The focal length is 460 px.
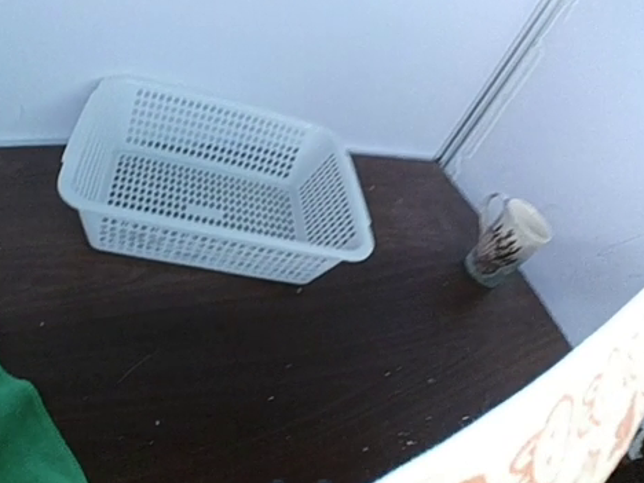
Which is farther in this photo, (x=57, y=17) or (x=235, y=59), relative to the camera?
(x=235, y=59)

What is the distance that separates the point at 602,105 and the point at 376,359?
2.173 ft

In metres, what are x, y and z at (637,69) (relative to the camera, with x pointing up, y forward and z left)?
(0.324, 0.691, -0.592)

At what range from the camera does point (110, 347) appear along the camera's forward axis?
415 millimetres

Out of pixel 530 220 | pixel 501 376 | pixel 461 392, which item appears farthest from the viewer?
pixel 530 220

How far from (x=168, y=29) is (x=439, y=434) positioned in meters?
0.62

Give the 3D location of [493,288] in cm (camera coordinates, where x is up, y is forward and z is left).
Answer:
(-8.0, 77.6, -30.2)

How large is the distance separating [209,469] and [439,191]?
0.72 meters

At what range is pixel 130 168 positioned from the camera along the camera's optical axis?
22.97 inches

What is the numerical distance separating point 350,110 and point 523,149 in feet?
1.29

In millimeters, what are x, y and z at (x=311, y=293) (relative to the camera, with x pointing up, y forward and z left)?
(-66, 583, 13)

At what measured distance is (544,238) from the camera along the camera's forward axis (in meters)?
0.70

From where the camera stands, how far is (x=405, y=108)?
889mm

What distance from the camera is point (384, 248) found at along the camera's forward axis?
0.71 meters

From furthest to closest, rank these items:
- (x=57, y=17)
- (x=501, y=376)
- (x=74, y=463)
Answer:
1. (x=501, y=376)
2. (x=57, y=17)
3. (x=74, y=463)

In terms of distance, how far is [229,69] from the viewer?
648 mm

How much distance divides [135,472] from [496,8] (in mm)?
931

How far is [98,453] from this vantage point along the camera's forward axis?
34.0 cm

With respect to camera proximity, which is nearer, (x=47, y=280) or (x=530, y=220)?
(x=47, y=280)

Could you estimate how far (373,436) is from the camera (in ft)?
1.56

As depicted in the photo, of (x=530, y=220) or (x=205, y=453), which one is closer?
(x=205, y=453)

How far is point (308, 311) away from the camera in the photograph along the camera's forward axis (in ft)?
1.84

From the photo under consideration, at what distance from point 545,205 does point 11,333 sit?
3.075 feet
